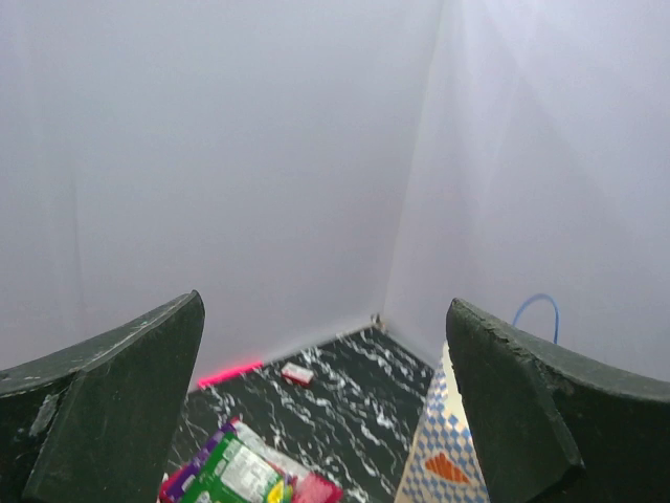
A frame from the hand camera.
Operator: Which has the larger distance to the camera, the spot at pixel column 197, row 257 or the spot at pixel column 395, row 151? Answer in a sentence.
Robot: The farther one is the spot at pixel column 395, row 151.
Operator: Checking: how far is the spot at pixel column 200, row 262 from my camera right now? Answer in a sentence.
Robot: The depth is 82.8 centimeters.
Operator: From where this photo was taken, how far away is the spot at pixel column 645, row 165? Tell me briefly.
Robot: 66.2 centimeters or so.
